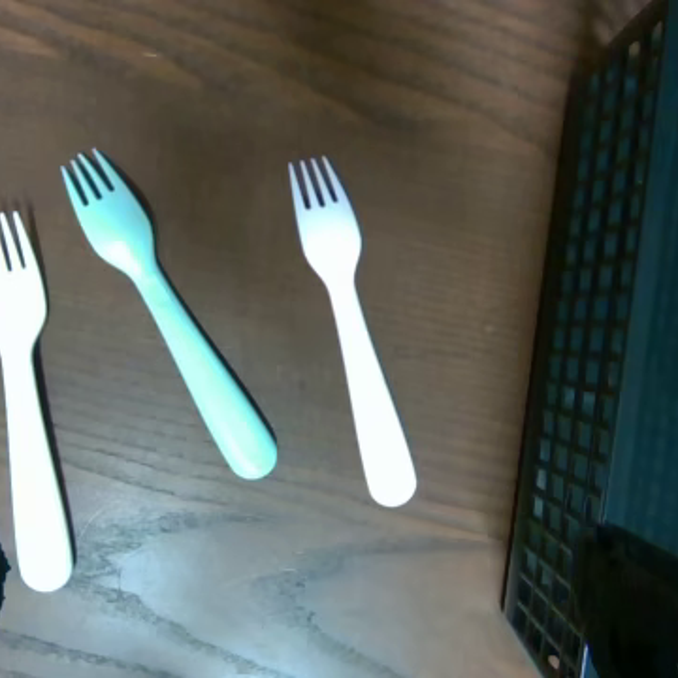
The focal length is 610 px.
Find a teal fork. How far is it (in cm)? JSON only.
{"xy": [112, 215], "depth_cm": 25.5}
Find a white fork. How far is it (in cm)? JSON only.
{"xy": [10, 275], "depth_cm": 25.9}
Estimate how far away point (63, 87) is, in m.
0.26
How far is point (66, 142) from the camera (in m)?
0.26
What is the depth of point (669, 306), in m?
0.28
